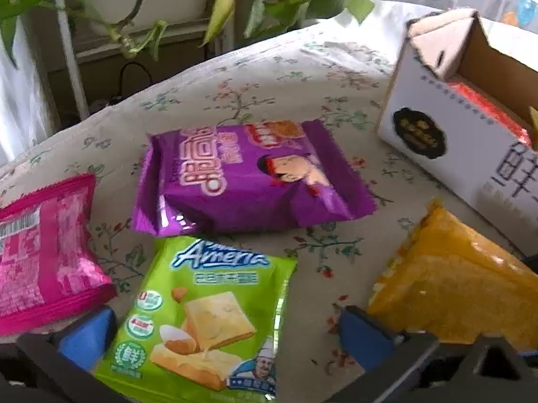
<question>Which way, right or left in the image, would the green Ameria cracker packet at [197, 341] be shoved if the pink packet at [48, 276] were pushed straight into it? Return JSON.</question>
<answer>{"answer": "right"}</answer>
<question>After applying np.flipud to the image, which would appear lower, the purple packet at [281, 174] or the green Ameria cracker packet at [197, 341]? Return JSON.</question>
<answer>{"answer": "the purple packet"}</answer>
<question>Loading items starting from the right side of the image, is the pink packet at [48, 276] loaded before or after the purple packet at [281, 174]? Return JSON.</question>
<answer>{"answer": "after"}</answer>
